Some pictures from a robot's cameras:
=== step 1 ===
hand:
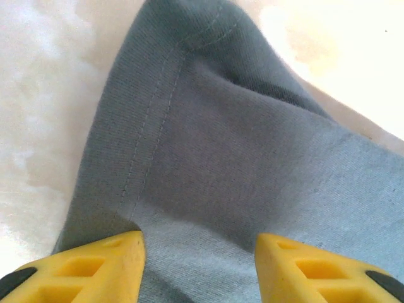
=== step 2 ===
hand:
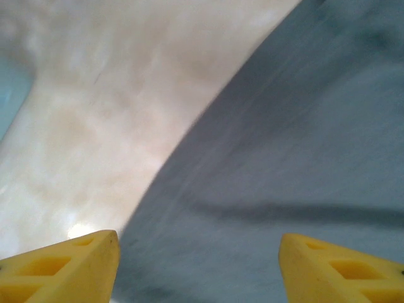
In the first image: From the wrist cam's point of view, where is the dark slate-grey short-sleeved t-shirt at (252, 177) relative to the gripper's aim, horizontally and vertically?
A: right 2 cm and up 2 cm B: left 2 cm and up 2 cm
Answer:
A
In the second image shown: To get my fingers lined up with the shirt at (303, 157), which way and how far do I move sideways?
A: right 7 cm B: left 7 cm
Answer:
A
